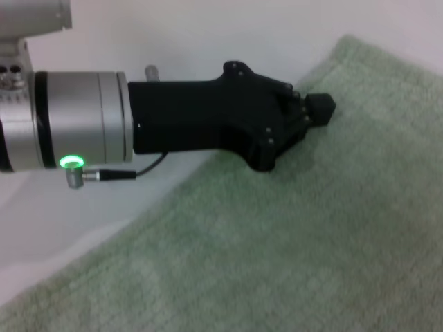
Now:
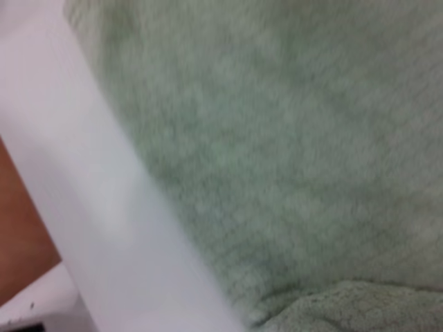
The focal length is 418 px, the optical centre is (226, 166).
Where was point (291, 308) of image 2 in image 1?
out of view
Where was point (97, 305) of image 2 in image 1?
out of view
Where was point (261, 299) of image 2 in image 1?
out of view
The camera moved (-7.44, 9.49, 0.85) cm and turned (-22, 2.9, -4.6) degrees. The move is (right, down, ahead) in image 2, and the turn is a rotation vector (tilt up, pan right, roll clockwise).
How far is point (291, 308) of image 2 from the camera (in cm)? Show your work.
Match in image 1: out of view, so can't triangulate
Depth by eye ≈ 23.5 cm
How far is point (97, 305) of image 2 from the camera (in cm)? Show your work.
Match in image 1: out of view, so can't triangulate
Depth by eye ≈ 25.8 cm
